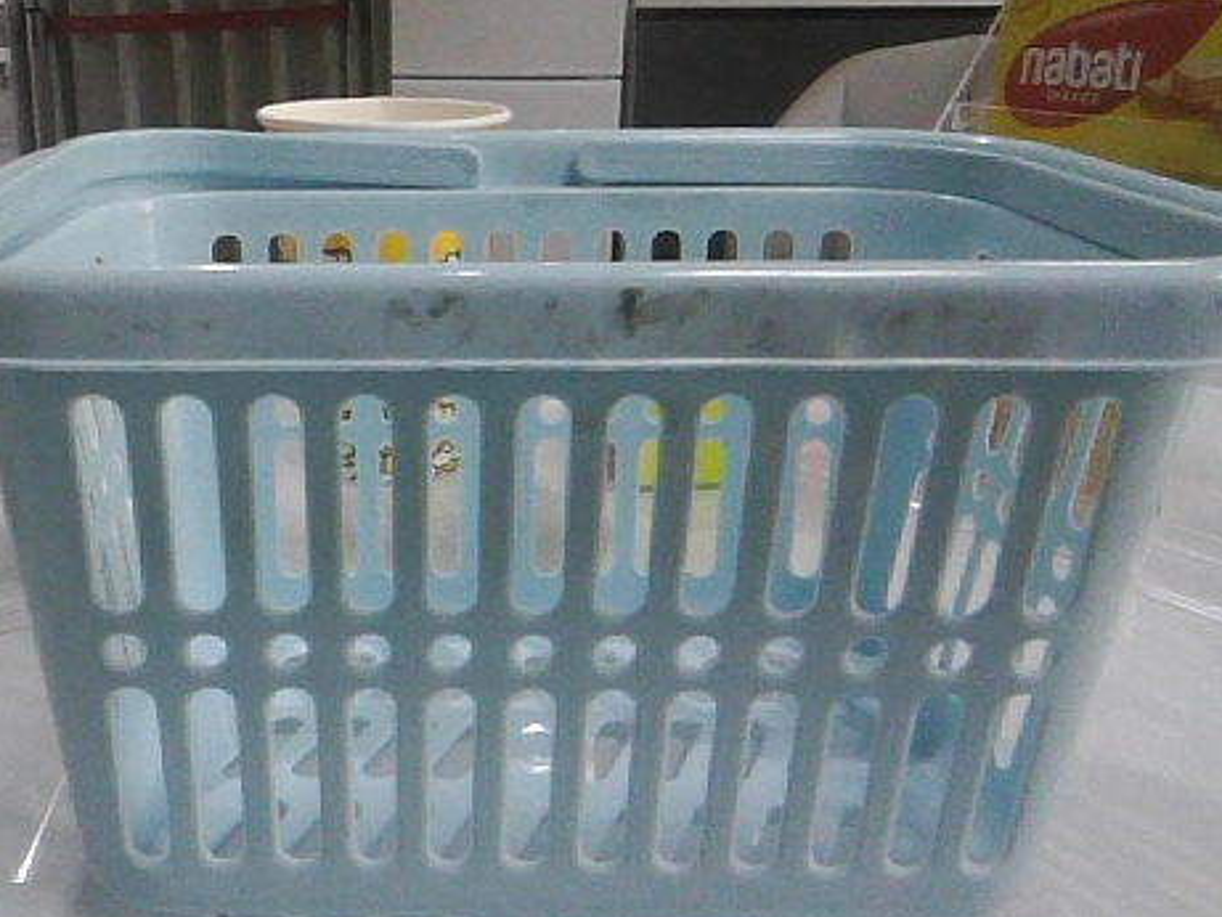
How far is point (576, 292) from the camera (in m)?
0.24
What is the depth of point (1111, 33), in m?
0.60
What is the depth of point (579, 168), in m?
0.45
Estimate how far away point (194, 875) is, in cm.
33.4
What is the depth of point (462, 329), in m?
0.25
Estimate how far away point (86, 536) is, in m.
0.29
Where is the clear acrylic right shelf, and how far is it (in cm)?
(979, 86), 65.6 cm
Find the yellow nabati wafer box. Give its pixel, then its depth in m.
(1154, 64), 0.591 m
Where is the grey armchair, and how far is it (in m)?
(929, 80), 1.639 m
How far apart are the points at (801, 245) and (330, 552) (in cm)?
24.4
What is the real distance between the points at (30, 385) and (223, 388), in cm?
4.2
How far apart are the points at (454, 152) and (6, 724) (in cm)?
24.9
